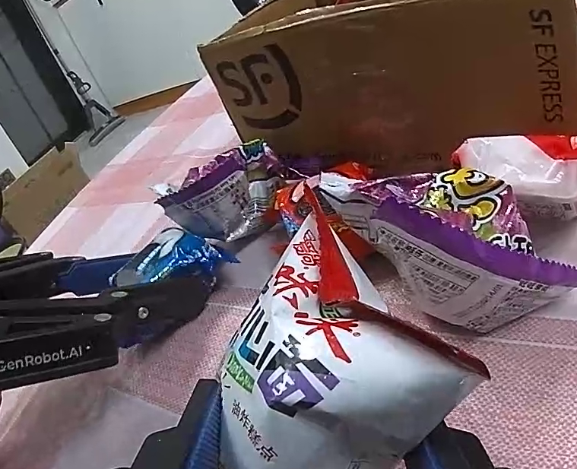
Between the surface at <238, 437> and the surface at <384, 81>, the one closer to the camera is the surface at <238, 437>.
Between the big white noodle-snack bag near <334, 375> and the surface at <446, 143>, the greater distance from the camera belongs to the surface at <446, 143>.
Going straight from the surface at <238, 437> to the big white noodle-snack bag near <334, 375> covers 0.029 meters.
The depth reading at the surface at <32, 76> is 2.368 meters.
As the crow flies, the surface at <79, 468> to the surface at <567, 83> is 0.270 meters.
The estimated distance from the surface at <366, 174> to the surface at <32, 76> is 2.799 meters.
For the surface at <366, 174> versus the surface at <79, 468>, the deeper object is the surface at <366, 174>.
